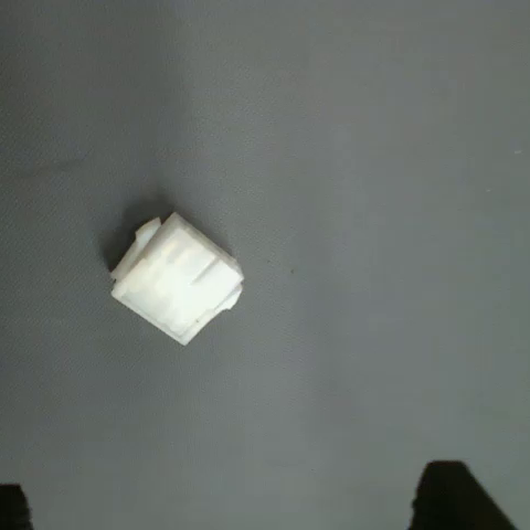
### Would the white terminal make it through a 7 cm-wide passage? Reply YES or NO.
YES

